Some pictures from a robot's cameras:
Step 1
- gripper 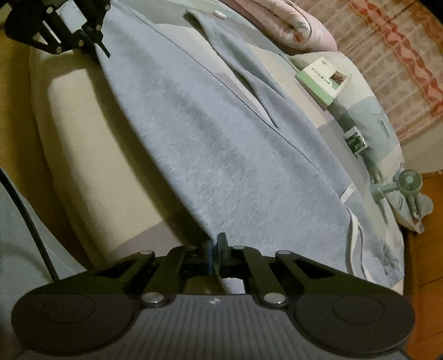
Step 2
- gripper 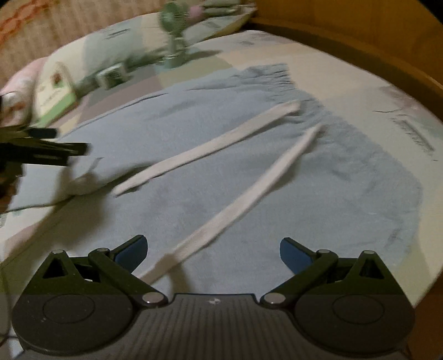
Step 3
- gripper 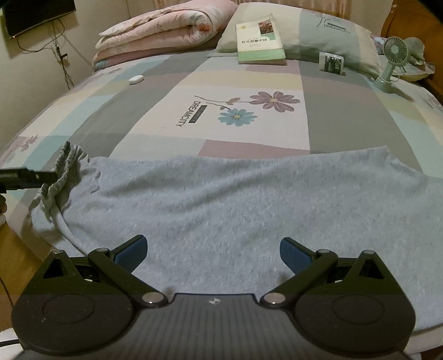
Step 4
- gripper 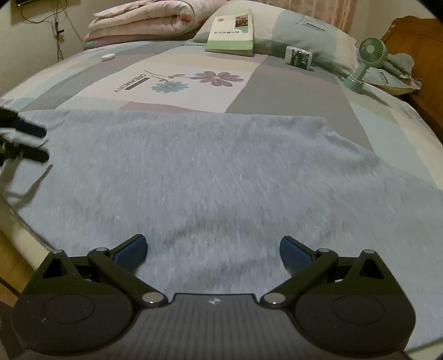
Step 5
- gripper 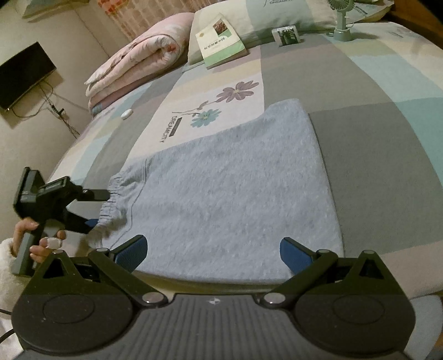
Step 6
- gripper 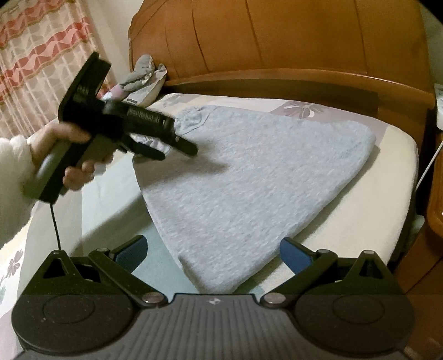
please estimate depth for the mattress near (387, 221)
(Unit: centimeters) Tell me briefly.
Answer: Looks like 14.3 centimetres.
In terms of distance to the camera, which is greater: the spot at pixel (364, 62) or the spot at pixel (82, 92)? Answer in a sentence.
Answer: The spot at pixel (364, 62) sits farther back.
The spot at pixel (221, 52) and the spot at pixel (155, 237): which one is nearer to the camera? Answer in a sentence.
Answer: The closer one is the spot at pixel (155, 237).
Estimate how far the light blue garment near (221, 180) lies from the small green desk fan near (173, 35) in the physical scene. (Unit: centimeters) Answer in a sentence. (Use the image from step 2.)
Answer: They're about 50.4 centimetres apart.
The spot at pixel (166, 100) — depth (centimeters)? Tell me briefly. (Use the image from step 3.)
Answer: Roughly 47.0 centimetres from the viewpoint.
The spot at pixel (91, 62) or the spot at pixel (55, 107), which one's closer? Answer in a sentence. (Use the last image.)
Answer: The nearer one is the spot at pixel (91, 62).
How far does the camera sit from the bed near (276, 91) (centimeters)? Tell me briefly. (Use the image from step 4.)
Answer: About 36.3 centimetres.
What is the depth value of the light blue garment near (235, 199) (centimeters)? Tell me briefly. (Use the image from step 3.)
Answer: 24.6 centimetres.
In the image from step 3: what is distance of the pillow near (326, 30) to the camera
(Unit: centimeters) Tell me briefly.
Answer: Somewhere near 50.8 centimetres.
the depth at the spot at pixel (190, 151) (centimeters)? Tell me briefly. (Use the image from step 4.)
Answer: Estimated at 21.3 centimetres.
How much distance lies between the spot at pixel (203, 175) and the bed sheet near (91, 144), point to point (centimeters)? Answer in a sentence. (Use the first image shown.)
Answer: The distance is about 10.6 centimetres.
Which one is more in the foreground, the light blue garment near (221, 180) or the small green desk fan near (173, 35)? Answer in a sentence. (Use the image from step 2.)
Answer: It looks like the light blue garment is nearer.
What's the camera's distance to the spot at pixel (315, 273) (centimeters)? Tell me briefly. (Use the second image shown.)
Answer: Somewhere near 7.1 centimetres.
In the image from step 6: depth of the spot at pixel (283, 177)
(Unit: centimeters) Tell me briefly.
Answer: Maybe 21.0 centimetres.
